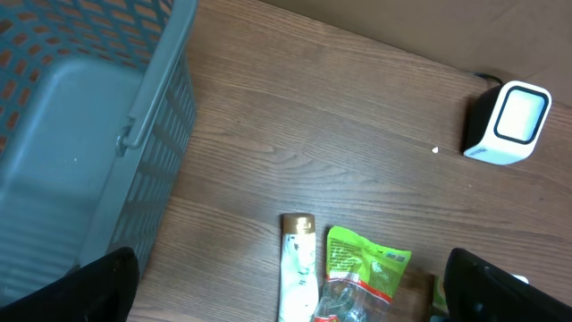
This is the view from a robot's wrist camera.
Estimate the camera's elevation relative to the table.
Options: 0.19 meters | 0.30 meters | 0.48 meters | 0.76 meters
0.48 meters
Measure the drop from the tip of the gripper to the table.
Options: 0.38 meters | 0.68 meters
0.38 meters
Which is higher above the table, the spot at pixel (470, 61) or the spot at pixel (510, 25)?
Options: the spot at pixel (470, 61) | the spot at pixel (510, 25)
the spot at pixel (510, 25)
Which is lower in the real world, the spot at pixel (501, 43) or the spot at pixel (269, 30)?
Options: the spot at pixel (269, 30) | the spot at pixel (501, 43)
the spot at pixel (269, 30)
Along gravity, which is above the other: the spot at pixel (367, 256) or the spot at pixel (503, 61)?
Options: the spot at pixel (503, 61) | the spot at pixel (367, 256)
the spot at pixel (503, 61)
